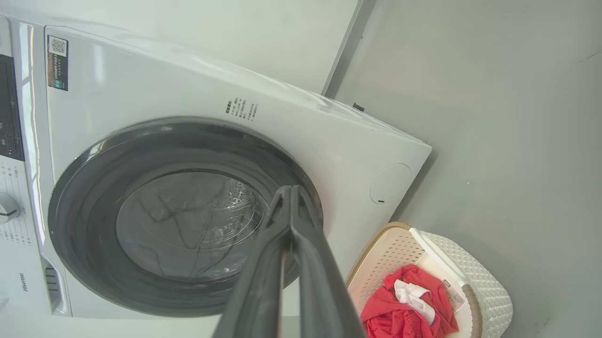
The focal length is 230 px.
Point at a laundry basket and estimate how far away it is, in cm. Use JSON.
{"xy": [402, 245], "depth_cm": 49.1}
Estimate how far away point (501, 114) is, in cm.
42.9
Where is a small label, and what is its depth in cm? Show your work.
Location: (57, 43)
Endpoints: (57, 38), (57, 88)
Span in pixels = 88 − 38 = 50 px
Real span ≈ 6.4 cm
Distance from the camera = focal length × real span ÷ span in pixels = 230 × 6.4 ÷ 50 = 29.4 cm
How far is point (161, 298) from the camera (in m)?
0.52
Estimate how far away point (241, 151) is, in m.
0.40
